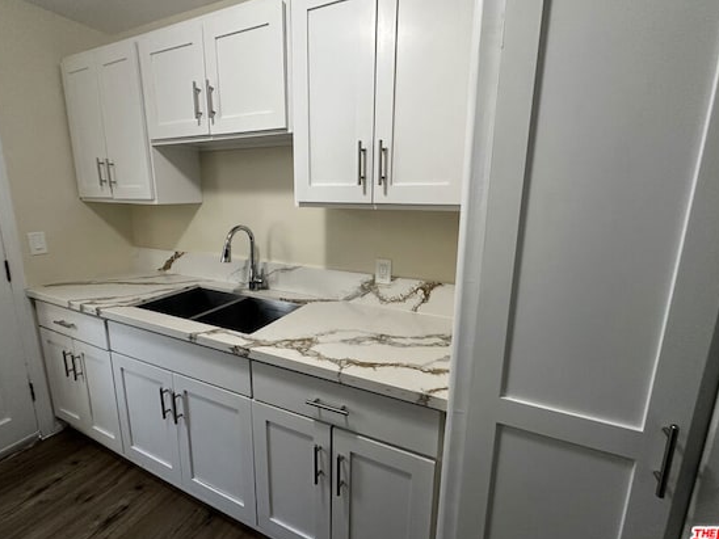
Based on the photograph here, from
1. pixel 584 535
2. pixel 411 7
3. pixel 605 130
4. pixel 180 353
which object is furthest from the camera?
pixel 180 353

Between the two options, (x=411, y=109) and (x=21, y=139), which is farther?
(x=21, y=139)

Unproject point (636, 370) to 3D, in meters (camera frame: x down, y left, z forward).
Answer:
(0.20, -0.54, 0.72)

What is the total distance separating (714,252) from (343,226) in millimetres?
1269

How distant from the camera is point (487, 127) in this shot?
73 centimetres

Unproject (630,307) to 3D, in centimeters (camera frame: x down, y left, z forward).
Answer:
(7, -52, 71)

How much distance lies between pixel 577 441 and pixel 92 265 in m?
2.61

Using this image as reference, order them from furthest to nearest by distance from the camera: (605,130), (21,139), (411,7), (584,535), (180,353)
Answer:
(21,139), (180,353), (411,7), (584,535), (605,130)

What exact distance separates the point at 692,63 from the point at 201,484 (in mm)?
1980

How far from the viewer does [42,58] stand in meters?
1.77

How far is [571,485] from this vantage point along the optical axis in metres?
0.82

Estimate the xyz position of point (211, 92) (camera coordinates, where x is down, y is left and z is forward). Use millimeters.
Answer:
(-773, 648, 1458)

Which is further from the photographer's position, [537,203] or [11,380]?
[11,380]

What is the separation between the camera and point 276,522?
1.33 metres

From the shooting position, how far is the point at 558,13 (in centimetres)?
65

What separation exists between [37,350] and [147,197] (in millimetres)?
1103

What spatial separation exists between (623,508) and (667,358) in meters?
0.35

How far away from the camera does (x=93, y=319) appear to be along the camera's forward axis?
156cm

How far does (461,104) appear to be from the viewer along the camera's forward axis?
108 cm

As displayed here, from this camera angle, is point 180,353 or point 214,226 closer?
point 180,353

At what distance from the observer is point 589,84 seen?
2.17ft

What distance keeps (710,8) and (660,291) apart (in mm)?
469

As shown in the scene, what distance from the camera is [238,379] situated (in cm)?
125
